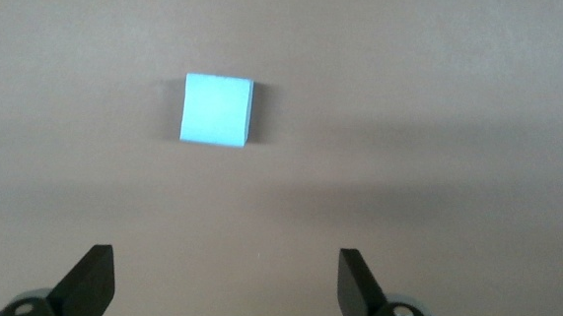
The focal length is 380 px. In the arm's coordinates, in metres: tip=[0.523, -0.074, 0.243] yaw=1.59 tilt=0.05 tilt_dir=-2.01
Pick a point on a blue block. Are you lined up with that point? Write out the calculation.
Blue block: at (216, 110)
Spot straight below the gripper: (252, 170)
Offset right in the picture ≈ -0.029 m
Offset up in the picture ≈ 0.065 m
Picture right, in the arm's axes = (cos(yaw), sin(yaw)) = (cos(1.59), sin(1.59)) = (-0.019, 1.000)
Picture up, in the arm's axes = (-sin(yaw), cos(yaw)) = (-1.000, -0.019)
Move = offset right × picture right + offset up × picture up = -0.029 × (-0.019, 1.000) + 0.065 × (-1.000, -0.019) = (-0.064, -0.030) m
Target = tip + move = (0.523, -0.074) + (-0.064, -0.030) = (0.459, -0.104) m
Distance to move = √((-0.064)² + (-0.030)²) = 0.071 m
Lined up (within 0.02 m)? 0.071 ≥ 0.02, so no
